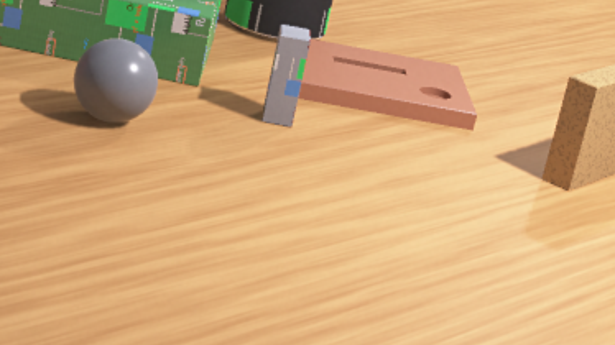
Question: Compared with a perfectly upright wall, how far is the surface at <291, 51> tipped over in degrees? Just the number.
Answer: 0

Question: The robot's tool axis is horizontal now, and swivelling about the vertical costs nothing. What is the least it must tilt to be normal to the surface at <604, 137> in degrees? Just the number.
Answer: 0

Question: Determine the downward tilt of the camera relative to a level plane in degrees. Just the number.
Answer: 21

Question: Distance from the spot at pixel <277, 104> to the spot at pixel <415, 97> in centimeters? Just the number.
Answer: 10.0

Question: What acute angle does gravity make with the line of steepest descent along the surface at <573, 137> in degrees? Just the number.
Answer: 1

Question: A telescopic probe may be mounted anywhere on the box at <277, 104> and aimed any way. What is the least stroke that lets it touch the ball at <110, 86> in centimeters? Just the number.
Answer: 6.7

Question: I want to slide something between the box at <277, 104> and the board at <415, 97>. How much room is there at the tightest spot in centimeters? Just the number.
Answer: 3.0

